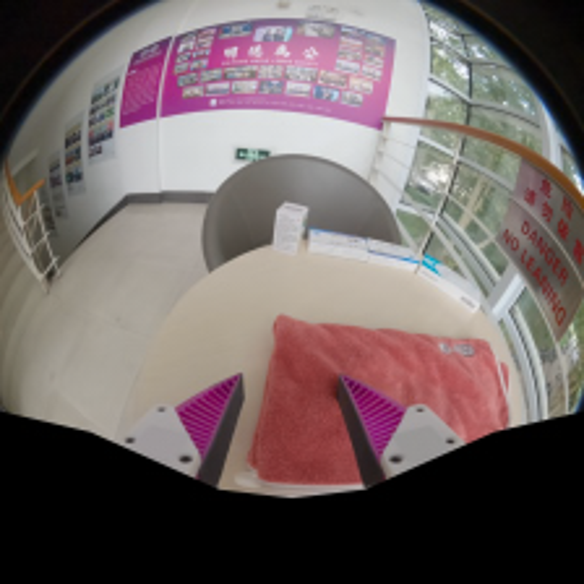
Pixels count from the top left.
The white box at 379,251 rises 0.8 inches from the table.
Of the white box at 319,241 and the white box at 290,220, the white box at 290,220 is taller.
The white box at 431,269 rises 0.9 inches from the table.
